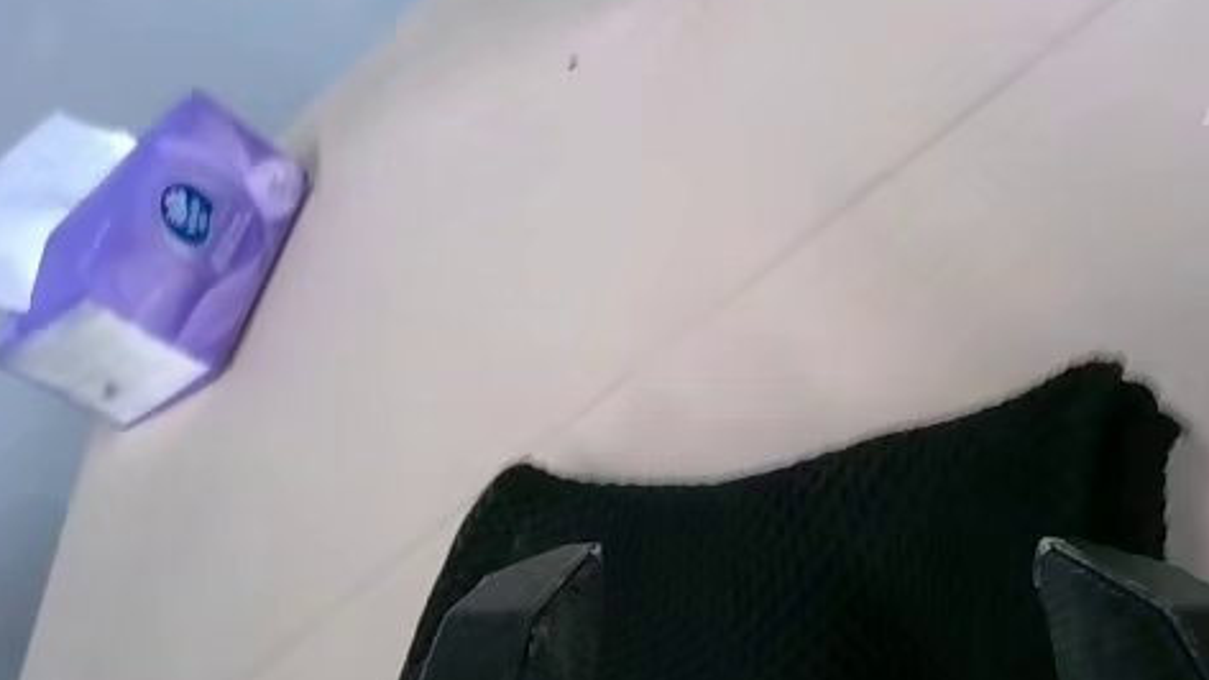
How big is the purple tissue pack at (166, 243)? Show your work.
True size ~ 15.1 cm
Edges: (84, 405), (231, 118)
Apparent size = sqrt((231 - 84)**2 + (405 - 118)**2) = 322 px
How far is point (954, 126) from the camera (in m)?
0.224
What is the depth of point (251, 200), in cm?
46.5
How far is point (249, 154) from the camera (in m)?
0.469
